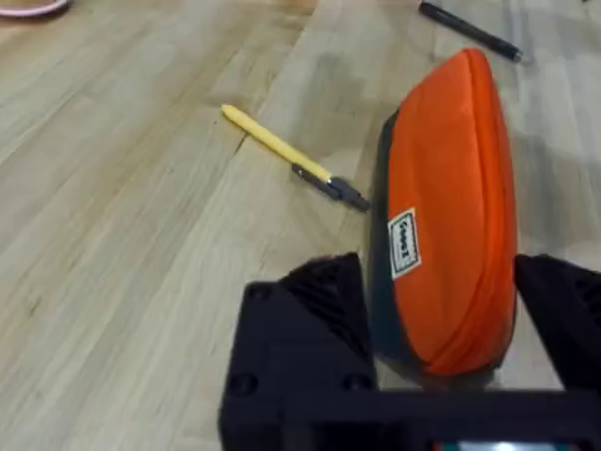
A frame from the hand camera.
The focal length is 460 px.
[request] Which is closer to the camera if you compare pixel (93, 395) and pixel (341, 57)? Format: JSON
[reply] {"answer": "pixel (93, 395)"}
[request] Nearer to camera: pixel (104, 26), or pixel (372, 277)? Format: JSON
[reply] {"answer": "pixel (372, 277)"}
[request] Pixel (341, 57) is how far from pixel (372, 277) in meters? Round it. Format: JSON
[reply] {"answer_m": 0.26}
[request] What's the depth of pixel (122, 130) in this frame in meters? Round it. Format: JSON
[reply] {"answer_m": 0.35}
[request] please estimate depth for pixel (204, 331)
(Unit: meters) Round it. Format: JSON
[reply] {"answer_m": 0.25}
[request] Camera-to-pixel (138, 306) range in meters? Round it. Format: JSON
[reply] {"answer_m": 0.26}
